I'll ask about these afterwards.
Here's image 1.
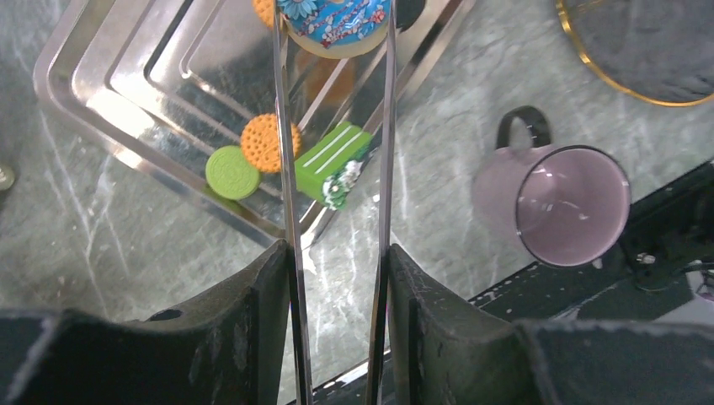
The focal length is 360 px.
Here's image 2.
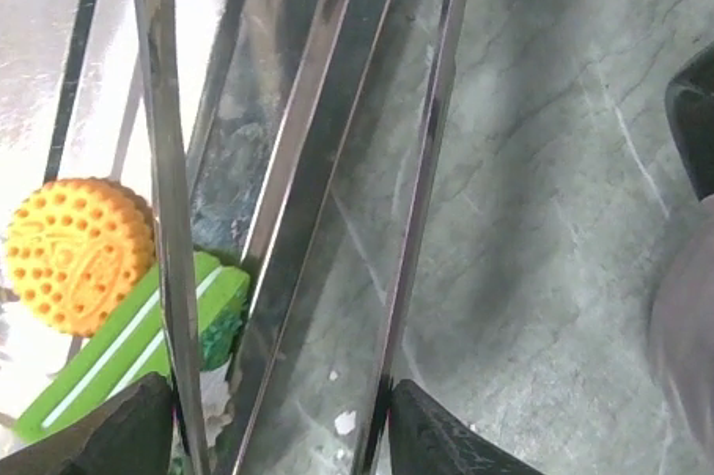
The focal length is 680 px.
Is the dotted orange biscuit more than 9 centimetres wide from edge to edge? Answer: no
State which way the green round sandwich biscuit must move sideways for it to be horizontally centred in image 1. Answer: right
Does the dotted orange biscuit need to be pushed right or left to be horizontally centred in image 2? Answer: right
